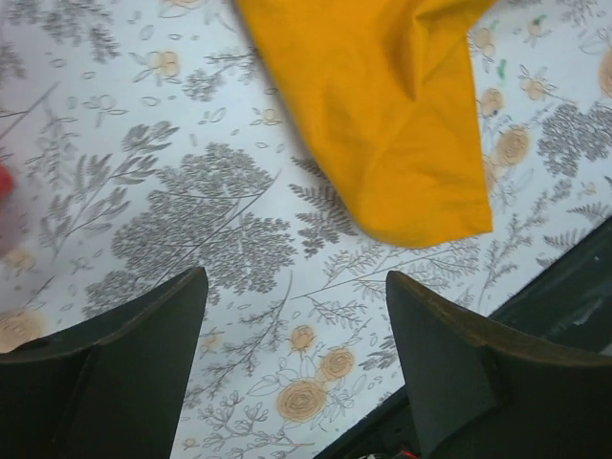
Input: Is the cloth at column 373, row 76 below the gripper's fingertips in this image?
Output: no
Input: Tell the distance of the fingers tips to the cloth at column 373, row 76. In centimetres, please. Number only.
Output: 14.0
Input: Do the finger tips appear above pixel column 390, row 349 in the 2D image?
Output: yes
